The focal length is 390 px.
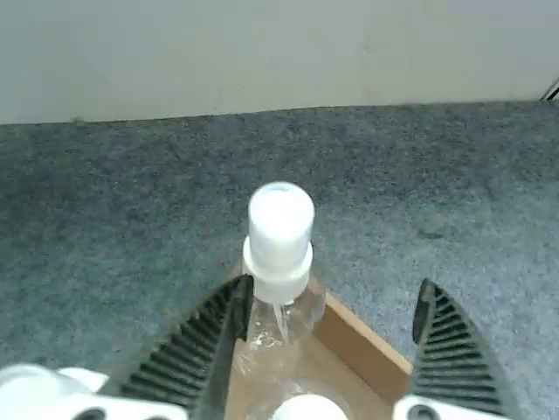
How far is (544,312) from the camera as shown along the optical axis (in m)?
0.251

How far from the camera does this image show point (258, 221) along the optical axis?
105 millimetres

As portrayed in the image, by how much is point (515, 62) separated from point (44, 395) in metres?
0.391

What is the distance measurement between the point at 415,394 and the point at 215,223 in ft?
0.673

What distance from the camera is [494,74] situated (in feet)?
1.132

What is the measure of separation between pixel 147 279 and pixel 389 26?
0.243 meters

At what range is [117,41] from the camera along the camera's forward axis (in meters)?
0.263

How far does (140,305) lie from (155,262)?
0.028 m

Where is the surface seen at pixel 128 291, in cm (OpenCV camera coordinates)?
(-9.6, 4.8, 23.6)

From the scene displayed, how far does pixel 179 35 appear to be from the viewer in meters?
0.267

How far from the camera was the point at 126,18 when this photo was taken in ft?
0.826

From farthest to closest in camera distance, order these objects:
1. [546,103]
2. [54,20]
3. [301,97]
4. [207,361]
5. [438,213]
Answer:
1. [546,103]
2. [301,97]
3. [438,213]
4. [54,20]
5. [207,361]

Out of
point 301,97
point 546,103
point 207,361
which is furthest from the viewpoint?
point 546,103

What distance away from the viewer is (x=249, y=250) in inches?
4.72

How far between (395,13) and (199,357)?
27.3 centimetres

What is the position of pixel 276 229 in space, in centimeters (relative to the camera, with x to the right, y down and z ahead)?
(-0.4, 0.5, 10.5)

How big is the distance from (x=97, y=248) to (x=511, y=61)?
0.356 m

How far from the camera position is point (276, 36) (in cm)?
28.0

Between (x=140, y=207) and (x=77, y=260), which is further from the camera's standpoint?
(x=140, y=207)

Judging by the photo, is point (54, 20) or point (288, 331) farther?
point (54, 20)

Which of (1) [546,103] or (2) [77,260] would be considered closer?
(2) [77,260]

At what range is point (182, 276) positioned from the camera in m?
0.245

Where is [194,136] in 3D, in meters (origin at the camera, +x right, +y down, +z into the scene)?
(-0.075, -0.059, 0.311)
